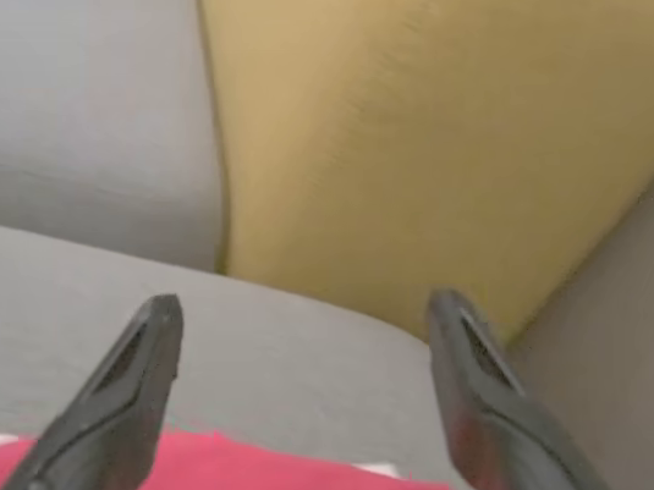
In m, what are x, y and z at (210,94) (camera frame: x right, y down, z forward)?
(-0.144, -0.186, 0.743)

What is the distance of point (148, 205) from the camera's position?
51.3 cm

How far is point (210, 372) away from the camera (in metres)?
0.334

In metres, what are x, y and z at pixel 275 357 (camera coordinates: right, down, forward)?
(-0.032, 0.071, 0.376)

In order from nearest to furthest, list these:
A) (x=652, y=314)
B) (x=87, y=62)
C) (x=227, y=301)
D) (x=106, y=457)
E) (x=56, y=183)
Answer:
1. (x=106, y=457)
2. (x=227, y=301)
3. (x=56, y=183)
4. (x=652, y=314)
5. (x=87, y=62)

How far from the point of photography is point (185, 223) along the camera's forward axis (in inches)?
21.23

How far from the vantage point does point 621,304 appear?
556mm

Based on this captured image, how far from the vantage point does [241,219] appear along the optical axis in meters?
0.557

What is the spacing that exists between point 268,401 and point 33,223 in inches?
10.04

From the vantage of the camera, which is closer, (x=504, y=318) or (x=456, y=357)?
(x=456, y=357)

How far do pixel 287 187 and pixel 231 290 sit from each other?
122mm

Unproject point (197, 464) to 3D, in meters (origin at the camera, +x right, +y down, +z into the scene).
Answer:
(-0.047, 0.079, 0.213)

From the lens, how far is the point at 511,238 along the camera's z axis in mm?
520

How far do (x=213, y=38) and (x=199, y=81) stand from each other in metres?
0.169

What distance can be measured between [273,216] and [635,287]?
1.077 feet

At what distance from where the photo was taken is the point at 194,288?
1.321 feet

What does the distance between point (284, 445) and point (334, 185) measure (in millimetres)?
230

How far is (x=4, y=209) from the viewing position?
1.480 feet

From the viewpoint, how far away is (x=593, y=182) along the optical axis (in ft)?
1.653

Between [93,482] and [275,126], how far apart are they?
1.572 ft

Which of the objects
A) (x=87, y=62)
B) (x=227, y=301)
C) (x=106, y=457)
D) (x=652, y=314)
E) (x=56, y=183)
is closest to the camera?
(x=106, y=457)

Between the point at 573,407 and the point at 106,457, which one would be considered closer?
the point at 106,457

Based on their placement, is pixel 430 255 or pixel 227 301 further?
pixel 430 255
